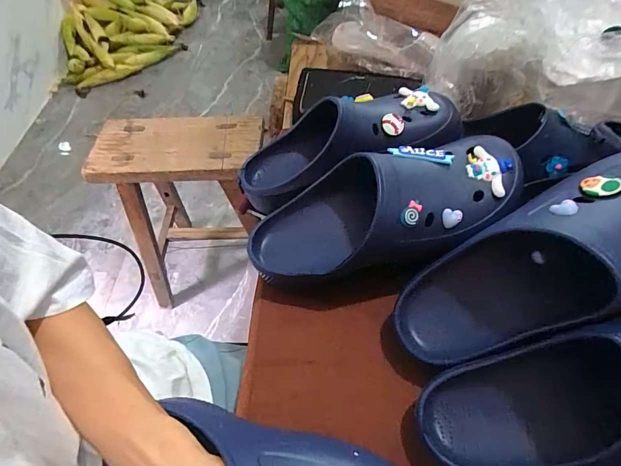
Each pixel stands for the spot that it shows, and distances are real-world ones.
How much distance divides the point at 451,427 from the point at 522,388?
0.213 feet

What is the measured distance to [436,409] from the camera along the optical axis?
0.33m

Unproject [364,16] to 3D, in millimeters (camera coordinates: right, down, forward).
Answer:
(80, -324, 566)

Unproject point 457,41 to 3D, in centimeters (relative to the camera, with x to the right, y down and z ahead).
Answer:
(17.9, -23.2, 46.0)

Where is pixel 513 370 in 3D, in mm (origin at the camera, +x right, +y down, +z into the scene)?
(165, 112, 308)

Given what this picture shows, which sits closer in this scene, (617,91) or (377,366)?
(377,366)

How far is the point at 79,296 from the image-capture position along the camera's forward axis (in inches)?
13.56

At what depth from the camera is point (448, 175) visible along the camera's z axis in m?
0.38

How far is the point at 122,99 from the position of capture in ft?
6.25

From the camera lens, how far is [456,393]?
12.73 inches

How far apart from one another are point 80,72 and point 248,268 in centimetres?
163.3

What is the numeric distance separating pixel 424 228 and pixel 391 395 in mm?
161

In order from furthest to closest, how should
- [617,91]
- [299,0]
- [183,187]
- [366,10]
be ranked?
1. [299,0]
2. [183,187]
3. [366,10]
4. [617,91]

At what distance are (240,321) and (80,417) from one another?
82.1 cm

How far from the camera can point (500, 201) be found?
0.36 m

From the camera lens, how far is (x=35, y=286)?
0.30 metres

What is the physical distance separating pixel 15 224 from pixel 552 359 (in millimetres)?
432

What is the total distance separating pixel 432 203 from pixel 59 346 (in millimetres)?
343

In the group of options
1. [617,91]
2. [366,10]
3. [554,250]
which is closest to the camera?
[554,250]

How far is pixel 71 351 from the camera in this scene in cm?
30.3

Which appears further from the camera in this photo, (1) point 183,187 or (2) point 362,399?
(1) point 183,187

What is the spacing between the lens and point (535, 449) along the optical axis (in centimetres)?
27.5

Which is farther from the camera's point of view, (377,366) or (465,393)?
(377,366)
